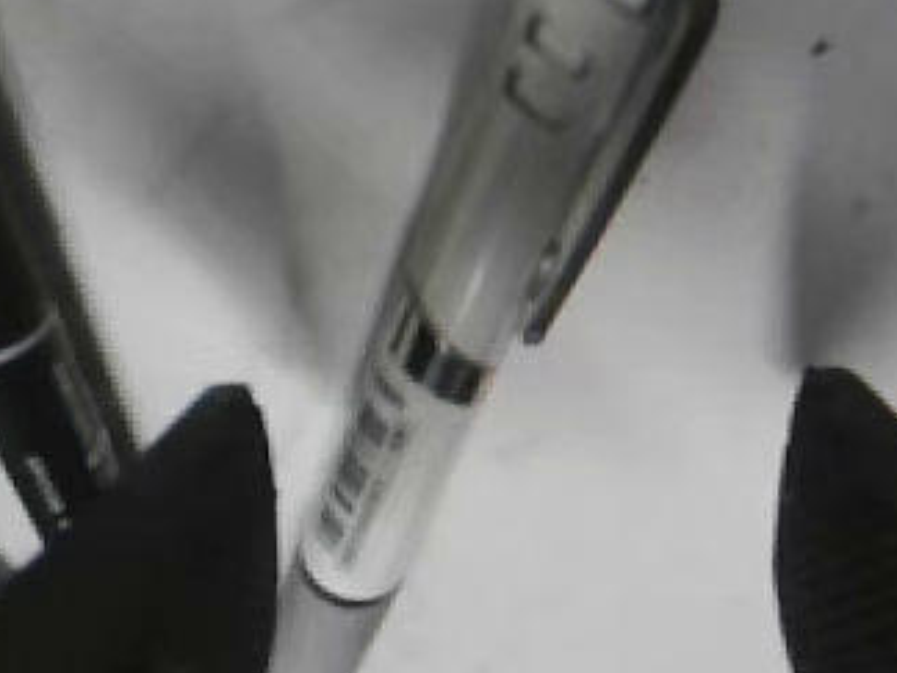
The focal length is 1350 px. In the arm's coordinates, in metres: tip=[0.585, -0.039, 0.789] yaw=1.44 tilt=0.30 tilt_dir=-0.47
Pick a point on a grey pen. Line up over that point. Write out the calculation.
Grey pen: at (485, 253)
Where the gripper would land: (545, 360)
Error right in the picture ≈ -0.005 m
Error up in the picture ≈ 0.022 m
Picture right, in the arm's axes = (cos(yaw), sin(yaw)) = (cos(1.44), sin(1.44)) = (0.130, 0.991)
Picture up, in the arm's axes = (-sin(yaw), cos(yaw)) = (-0.991, 0.130)
Move = error right · picture right + error up · picture up = -0.005 · (0.130, 0.991) + 0.022 · (-0.991, 0.130) = (-0.022, -0.002) m
New position = tip + move = (0.585, -0.039) + (-0.022, -0.002) = (0.563, -0.041) m
Distance to move = √((-0.022)² + (-0.002)²) = 0.022 m
Lined up already (within 0.02 m)? 0.022 ≥ 0.02, so no
